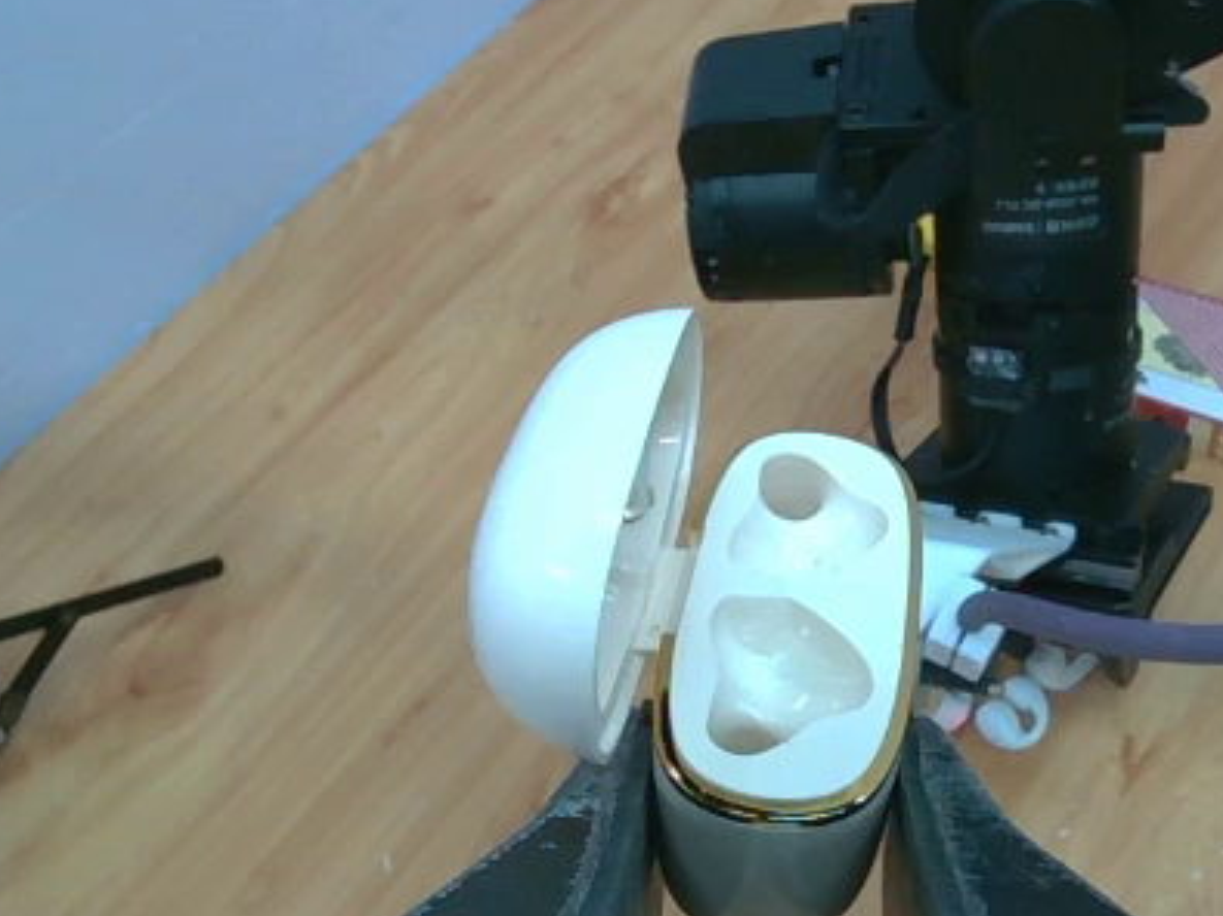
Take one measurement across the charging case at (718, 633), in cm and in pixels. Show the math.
Actual size: about 4.1 cm
Edges: (500, 473), (896, 765)
Size in pixels = sqrt((896 - 500)^2 + (765 - 473)^2) = 492 px
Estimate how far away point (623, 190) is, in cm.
66.7
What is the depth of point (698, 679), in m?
0.12
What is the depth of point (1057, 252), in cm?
34.4
